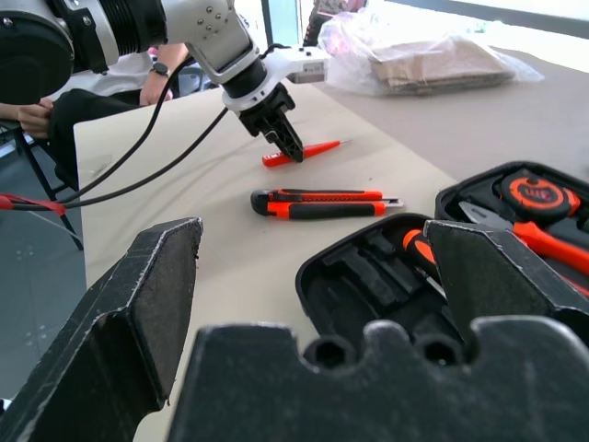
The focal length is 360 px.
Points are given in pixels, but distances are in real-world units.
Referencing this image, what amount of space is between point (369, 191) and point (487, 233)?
30.3cm

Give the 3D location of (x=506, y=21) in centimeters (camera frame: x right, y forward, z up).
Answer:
(47.9, 80.5, 45.4)

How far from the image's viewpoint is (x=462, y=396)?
4.1 centimetres

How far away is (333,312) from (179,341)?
7.77 inches

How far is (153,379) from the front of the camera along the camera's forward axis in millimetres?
64

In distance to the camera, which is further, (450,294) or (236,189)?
(236,189)

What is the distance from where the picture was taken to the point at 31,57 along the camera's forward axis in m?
0.233

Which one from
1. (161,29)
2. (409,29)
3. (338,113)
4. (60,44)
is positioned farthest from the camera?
(409,29)

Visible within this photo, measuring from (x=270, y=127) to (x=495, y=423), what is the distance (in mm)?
382

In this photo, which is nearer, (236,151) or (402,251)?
(402,251)

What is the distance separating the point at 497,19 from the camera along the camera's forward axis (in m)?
0.813

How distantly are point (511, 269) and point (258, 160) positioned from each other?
0.407m

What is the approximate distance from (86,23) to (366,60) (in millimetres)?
461

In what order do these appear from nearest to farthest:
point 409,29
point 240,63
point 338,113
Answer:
point 240,63 → point 338,113 → point 409,29

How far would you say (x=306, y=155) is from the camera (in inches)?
17.63

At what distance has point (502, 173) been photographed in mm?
357

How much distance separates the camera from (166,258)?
0.236 feet

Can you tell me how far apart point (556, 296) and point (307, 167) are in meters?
0.387

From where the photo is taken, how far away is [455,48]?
57.9cm

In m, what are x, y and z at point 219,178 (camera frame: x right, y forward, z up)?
(-0.089, 0.432, 0.053)

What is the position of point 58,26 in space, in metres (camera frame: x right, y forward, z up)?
(-0.157, 0.236, 0.131)

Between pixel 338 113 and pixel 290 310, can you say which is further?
pixel 338 113

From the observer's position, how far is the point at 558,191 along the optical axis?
12.86 inches
